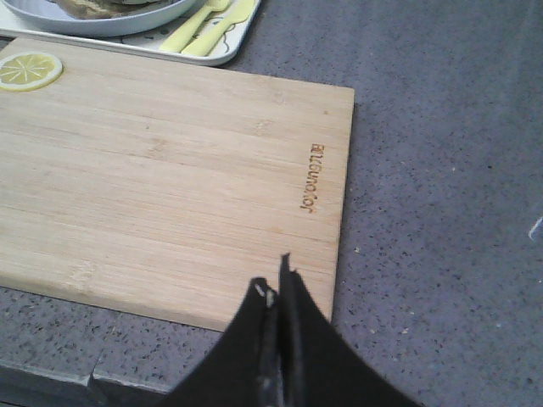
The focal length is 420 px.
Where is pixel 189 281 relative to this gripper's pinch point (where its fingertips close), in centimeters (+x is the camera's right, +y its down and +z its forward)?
(-4.9, 1.9, 12.7)

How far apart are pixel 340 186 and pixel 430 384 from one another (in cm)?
13.6

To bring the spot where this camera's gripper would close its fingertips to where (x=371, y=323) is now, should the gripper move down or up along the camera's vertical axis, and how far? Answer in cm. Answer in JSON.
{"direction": "down", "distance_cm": 4.5}

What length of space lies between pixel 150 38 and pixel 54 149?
194 mm

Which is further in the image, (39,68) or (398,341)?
(39,68)

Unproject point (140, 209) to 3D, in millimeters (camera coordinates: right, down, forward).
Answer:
(-85, 10, 277)

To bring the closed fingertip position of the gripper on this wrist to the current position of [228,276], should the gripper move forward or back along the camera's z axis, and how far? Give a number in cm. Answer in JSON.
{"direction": "forward", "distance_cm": 13.0}

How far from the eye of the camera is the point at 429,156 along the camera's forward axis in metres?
0.354

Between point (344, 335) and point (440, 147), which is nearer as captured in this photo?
point (344, 335)

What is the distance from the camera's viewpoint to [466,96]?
418 mm

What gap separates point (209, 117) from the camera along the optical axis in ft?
1.130

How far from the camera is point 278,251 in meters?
0.260

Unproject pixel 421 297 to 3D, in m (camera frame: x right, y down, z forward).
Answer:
(0.096, 0.065, 0.263)

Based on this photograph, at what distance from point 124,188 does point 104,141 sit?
54mm

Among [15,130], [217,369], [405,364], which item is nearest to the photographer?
[217,369]

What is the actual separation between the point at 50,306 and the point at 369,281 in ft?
0.636

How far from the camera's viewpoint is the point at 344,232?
0.963ft

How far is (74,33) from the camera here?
1.388 feet

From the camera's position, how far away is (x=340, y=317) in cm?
25.1

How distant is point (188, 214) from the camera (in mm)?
276

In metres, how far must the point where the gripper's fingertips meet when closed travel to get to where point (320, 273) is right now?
0.139

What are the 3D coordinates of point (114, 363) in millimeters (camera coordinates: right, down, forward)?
(-83, 92, 227)

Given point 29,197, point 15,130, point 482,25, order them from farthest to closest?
point 482,25 > point 15,130 > point 29,197

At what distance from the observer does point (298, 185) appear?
0.299 meters

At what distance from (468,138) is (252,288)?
33.3 cm

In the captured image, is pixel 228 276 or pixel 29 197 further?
pixel 29 197

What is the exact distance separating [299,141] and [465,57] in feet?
0.865
